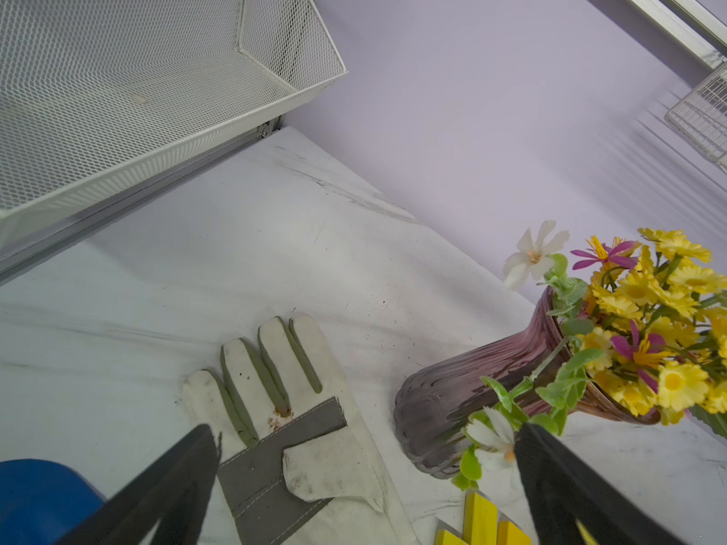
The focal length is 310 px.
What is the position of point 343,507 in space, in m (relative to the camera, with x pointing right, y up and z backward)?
(-0.017, -0.198, -0.278)

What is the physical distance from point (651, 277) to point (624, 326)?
3.1 cm

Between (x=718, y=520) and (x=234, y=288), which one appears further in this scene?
(x=718, y=520)

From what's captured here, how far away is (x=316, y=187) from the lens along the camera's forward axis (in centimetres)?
51.2

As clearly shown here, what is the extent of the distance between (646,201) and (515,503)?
0.44 metres

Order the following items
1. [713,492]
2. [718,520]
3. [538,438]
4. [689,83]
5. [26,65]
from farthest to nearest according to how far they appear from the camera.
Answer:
[713,492] > [718,520] > [689,83] > [26,65] > [538,438]

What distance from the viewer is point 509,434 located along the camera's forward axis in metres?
0.14

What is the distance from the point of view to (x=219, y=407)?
0.28 metres

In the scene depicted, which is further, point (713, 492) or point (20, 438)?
point (713, 492)

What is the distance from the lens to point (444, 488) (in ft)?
1.08

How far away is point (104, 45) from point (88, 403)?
26.7 cm

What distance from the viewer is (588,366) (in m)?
0.17

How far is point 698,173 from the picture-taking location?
408mm

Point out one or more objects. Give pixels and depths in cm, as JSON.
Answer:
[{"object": "work glove", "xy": [311, 452], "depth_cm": 28.6}]

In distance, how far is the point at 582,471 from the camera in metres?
0.07

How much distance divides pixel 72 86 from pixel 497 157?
0.51 m

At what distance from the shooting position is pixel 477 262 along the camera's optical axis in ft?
1.95

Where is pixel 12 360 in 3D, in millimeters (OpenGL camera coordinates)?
(-268, -63, -243)
